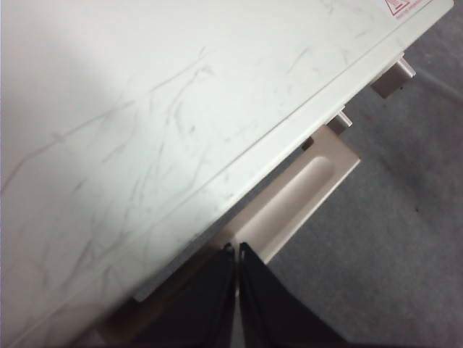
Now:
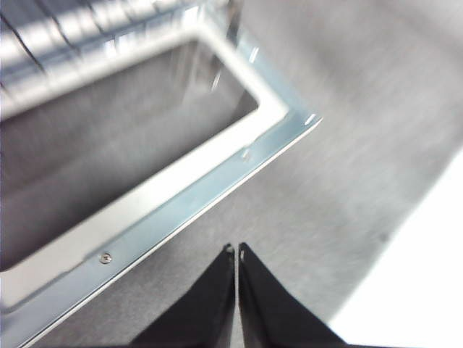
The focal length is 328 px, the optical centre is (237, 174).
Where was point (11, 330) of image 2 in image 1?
out of view
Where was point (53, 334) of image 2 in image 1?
out of view
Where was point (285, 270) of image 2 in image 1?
out of view
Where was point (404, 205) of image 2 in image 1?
out of view
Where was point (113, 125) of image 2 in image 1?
hidden
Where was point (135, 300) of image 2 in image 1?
out of view
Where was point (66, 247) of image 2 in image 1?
out of view
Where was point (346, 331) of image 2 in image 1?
out of view
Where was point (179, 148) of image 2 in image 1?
hidden
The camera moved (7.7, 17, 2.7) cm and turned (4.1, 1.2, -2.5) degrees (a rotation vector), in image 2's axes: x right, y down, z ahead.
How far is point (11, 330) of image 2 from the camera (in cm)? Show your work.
Match in image 1: out of view, so can't triangulate
Depth ~ 16.8 cm
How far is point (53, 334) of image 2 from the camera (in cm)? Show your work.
Match in image 1: out of view, so can't triangulate
Depth ~ 20.8 cm
